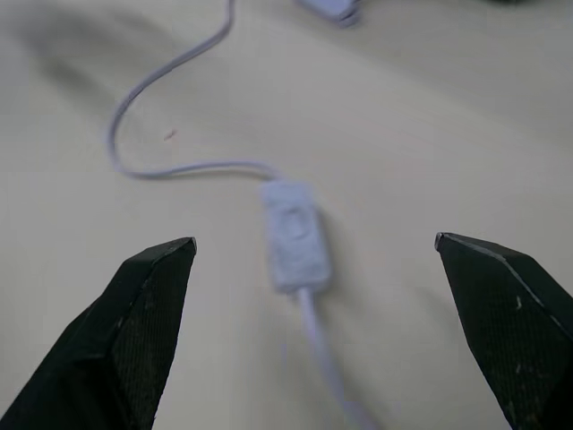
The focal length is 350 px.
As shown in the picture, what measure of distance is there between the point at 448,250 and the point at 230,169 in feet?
0.50

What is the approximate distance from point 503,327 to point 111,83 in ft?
1.01

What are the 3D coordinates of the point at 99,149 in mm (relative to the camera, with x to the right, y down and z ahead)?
(-127, -46, 244)

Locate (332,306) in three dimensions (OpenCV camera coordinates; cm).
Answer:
(2.3, 4.2, 16.1)

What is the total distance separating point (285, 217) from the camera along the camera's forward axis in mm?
168

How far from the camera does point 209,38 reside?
0.30 metres

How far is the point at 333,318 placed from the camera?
15.7 cm

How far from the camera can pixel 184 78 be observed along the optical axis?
27.8 centimetres

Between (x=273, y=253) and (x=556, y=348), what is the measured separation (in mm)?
112

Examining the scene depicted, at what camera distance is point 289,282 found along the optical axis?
152 mm

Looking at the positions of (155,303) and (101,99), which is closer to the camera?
(155,303)

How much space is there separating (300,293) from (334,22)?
9.66 inches

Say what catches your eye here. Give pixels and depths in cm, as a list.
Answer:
- switch (295, 235): 16.2 cm

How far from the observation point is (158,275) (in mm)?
75

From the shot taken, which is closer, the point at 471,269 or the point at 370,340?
the point at 471,269

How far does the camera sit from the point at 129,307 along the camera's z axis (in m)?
0.06

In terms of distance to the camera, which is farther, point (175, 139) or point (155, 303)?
point (175, 139)

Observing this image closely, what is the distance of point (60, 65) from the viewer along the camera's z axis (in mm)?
303
